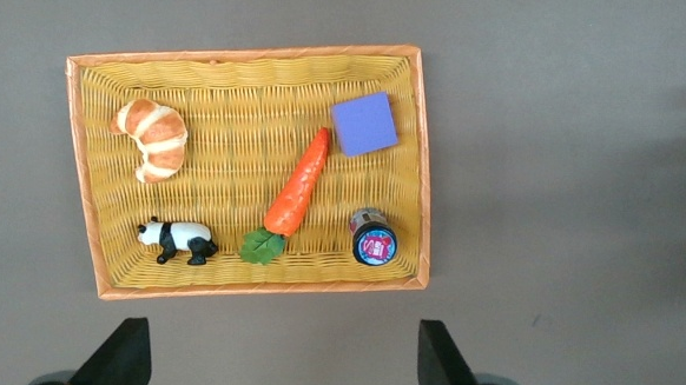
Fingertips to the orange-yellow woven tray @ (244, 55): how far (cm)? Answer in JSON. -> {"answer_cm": 39.3}
